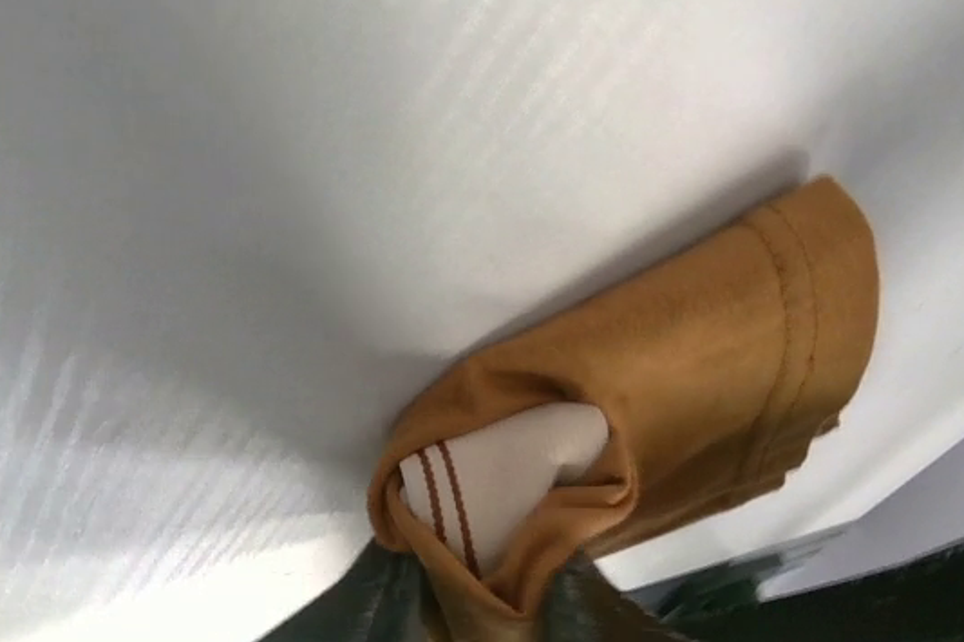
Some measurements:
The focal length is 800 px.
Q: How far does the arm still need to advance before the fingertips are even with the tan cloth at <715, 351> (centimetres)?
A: 2.1 centimetres
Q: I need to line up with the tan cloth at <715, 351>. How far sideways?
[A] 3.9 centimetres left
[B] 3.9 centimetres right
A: [B]
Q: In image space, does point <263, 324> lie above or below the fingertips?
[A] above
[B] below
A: [A]
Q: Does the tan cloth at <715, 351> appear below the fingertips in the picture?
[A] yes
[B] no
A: [B]
